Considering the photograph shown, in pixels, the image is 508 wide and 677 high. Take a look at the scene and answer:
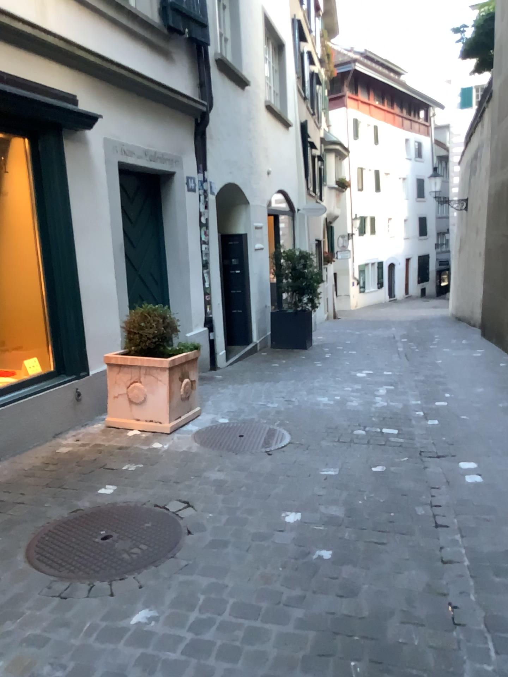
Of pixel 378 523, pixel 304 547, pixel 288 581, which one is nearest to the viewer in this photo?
pixel 288 581

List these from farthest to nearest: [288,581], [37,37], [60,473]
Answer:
[37,37], [60,473], [288,581]

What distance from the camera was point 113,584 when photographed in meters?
2.19

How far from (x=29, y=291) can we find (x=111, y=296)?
66 cm

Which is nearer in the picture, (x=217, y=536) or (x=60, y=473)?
(x=217, y=536)

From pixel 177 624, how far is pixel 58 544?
851mm

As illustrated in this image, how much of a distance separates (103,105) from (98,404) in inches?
95.2

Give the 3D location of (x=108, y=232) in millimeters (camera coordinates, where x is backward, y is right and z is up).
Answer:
(-4742, -1223, 833)

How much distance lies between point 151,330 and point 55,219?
1066 millimetres

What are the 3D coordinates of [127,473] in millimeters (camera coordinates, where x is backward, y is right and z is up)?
(-3363, -756, -855)

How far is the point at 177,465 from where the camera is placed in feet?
11.5

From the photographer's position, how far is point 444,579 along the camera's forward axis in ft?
7.16

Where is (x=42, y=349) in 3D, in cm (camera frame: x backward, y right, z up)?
(-465, -175, -15)

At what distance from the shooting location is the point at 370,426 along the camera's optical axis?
4.32 meters

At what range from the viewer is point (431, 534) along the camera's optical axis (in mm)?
2545

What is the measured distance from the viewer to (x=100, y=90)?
177 inches

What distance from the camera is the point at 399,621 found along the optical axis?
1.93 m

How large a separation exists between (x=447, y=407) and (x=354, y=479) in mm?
1968

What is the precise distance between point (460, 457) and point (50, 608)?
2.57 metres

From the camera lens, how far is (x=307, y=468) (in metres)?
3.41

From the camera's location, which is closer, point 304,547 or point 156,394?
point 304,547

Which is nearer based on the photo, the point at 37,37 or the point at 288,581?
the point at 288,581

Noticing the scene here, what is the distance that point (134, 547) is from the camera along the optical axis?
2.49 meters
